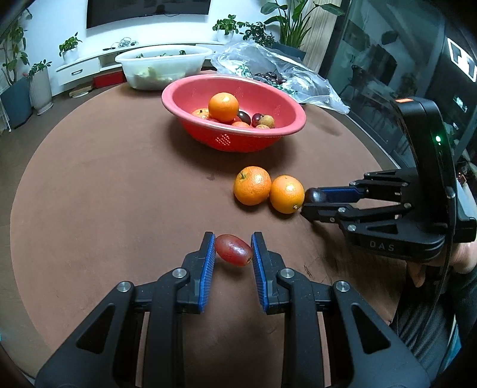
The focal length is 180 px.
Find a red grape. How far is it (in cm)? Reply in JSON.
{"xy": [233, 250], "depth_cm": 11.2}
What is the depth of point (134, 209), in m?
0.158
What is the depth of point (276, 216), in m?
0.182
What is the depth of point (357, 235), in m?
0.106
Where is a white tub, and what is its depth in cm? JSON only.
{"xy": [162, 64], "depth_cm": 27.2}
